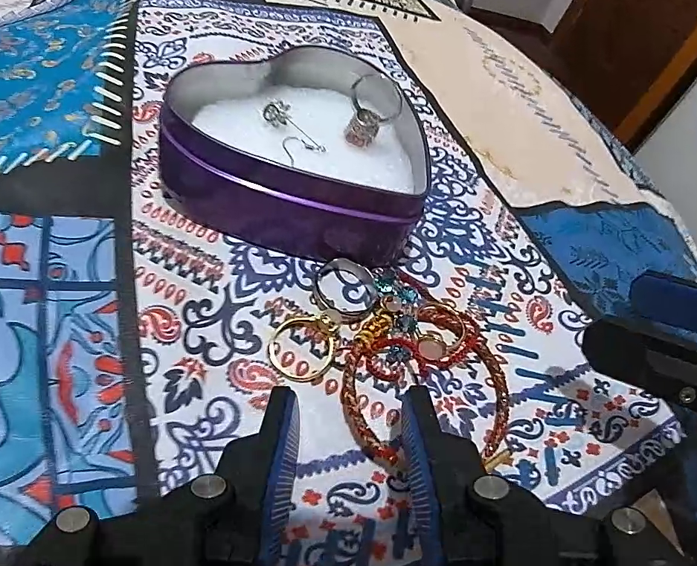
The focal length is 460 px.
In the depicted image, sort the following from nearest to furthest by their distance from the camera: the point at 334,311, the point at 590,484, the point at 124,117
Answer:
the point at 590,484, the point at 334,311, the point at 124,117

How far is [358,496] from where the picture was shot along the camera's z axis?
4.54 inches

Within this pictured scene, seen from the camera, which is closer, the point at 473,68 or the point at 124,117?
the point at 124,117

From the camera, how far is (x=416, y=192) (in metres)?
0.150

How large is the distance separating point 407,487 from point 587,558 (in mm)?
64

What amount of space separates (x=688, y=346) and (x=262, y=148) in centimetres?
14.9

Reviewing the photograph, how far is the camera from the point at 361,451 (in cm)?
12.5

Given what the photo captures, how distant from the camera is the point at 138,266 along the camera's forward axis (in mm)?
150

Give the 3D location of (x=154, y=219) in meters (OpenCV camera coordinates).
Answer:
(-0.073, -0.024, 0.161)

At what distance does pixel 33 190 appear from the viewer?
14.4 centimetres

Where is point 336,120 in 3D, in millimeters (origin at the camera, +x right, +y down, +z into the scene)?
(-5, -66, 177)

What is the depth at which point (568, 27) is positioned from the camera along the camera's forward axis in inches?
68.94

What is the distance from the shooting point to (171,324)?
0.459ft

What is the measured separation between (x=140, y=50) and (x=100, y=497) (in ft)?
0.694

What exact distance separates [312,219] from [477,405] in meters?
0.079

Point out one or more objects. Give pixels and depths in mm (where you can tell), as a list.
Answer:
- silver ring (368, 123)
- earring (279, 111): 166 mm
- heart-shaped box (294, 181): 133 mm
- red-and-gold braided bracelet (410, 372)
- gold hoop (302, 346)

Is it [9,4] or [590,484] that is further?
[9,4]

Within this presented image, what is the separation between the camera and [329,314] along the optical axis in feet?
0.485
